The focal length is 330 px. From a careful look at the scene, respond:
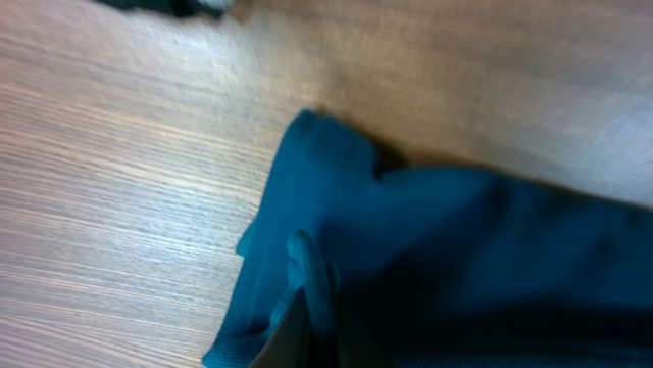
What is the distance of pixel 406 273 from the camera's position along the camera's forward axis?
17.2cm

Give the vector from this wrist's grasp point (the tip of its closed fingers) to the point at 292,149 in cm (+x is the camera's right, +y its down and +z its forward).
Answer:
(-1.4, -4.9, 5.1)

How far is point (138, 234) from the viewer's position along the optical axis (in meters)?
0.188

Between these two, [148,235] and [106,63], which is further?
[148,235]

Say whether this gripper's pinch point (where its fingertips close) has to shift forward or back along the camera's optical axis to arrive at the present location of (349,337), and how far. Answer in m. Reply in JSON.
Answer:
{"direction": "back", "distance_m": 0.031}

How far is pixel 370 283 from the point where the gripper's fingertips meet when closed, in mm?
84

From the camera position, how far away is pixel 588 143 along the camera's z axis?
154 millimetres

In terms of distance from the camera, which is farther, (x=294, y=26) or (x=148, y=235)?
(x=148, y=235)

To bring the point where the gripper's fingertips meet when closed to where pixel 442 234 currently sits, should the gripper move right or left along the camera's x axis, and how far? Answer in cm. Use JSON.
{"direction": "right", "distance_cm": 5.7}

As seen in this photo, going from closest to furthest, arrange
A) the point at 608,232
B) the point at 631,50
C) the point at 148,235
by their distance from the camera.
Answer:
1. the point at 631,50
2. the point at 608,232
3. the point at 148,235

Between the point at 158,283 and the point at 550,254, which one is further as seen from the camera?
the point at 158,283

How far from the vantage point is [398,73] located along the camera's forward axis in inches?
5.79

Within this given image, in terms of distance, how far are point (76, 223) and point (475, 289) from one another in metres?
0.225

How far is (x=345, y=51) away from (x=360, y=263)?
0.331 ft

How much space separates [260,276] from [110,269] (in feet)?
0.330

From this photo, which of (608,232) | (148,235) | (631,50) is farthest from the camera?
(148,235)

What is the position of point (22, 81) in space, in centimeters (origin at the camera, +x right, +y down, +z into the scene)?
(-14.7, -5.0, 15.8)

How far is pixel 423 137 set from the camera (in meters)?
0.157

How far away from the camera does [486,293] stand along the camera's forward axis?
17.4cm

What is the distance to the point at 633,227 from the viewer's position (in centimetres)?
16.3

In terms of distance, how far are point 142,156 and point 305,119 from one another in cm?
8.9

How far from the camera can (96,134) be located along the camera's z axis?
6.55 inches

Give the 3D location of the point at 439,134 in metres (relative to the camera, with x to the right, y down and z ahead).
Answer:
(0.053, -0.024, 0.156)

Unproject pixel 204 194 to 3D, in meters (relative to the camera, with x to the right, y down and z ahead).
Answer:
(-0.065, 0.005, 0.176)

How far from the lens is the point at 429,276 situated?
6.78 inches

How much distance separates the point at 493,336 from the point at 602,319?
2.28 inches

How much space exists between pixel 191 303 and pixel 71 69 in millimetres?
143
